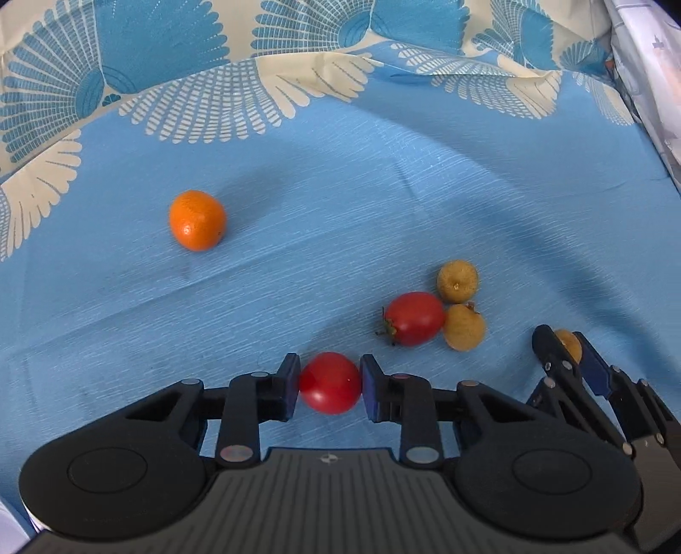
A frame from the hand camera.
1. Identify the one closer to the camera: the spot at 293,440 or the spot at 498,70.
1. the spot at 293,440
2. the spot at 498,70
1
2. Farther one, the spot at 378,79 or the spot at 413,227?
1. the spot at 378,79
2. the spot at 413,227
1
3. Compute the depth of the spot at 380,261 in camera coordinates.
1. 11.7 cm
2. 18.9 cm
2
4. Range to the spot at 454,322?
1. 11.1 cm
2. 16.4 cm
2
